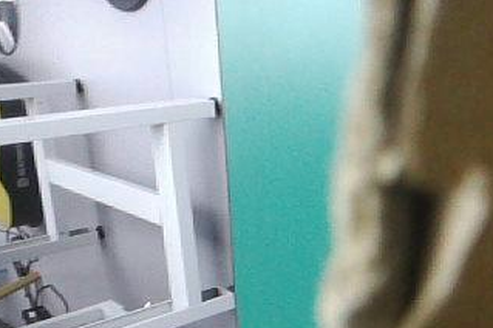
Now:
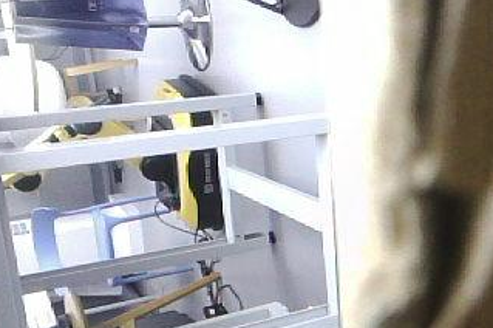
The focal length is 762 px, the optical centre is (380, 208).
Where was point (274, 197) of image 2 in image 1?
[104, 190]
